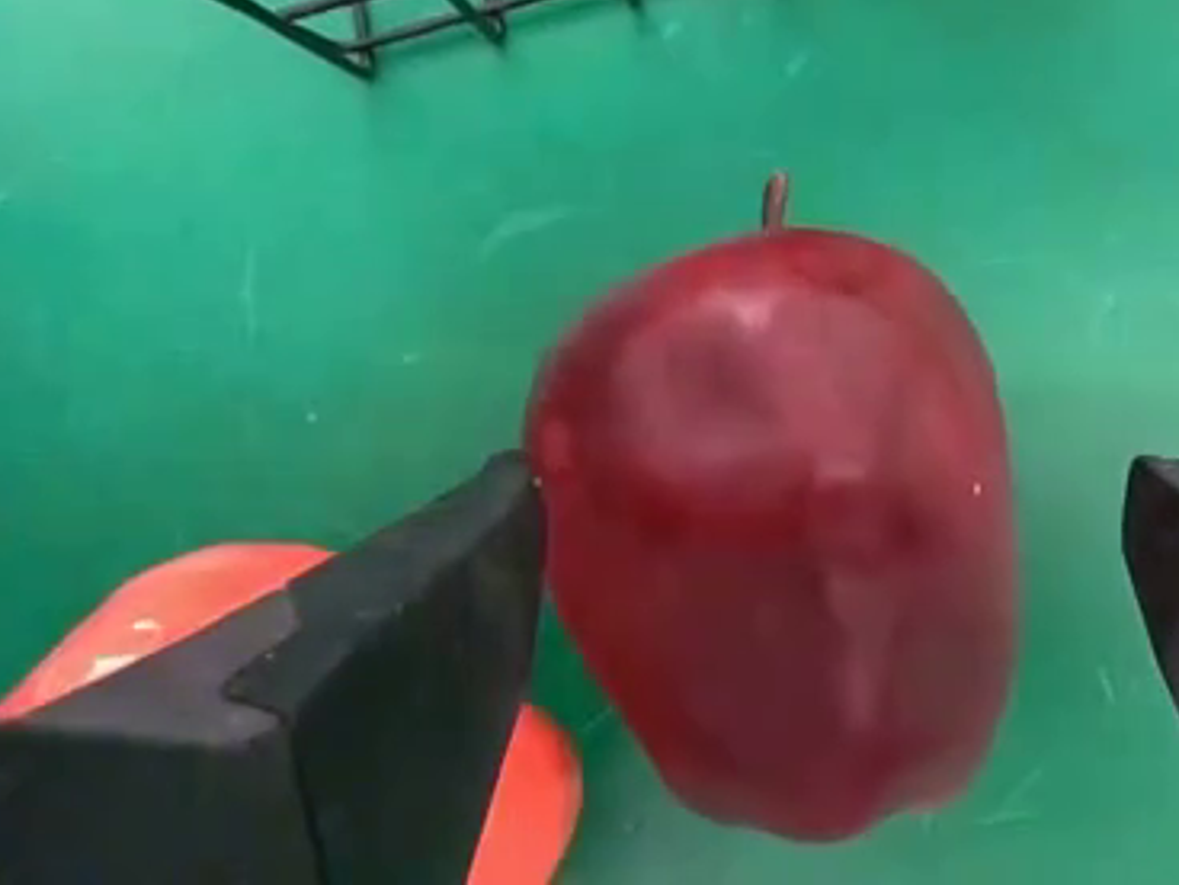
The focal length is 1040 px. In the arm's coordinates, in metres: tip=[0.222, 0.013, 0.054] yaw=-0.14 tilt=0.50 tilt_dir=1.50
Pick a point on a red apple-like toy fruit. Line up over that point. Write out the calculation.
Red apple-like toy fruit: at (760, 424)
Where the gripper would land: (840, 498)
Gap right in the image ≈ -0.008 m
Gap up in the image ≈ 0.008 m
Image right, in the arm's axes = (cos(yaw), sin(yaw)) = (cos(-0.14), sin(-0.14)) = (0.990, -0.140)
Image up, in the arm's axes = (-sin(yaw), cos(yaw)) = (0.140, 0.990)
Move = gap right × image right + gap up × image up = -0.008 × (0.990, -0.140) + 0.008 × (0.140, 0.990) = (-0.007, 0.009) m
Goal = tip + move = (0.222, 0.013) + (-0.007, 0.009) = (0.215, 0.022) m
Distance to move = √((-0.007)² + 0.009²) = 0.011 m
Lined up already (within 0.02 m)? 0.011 < 0.02, so yes
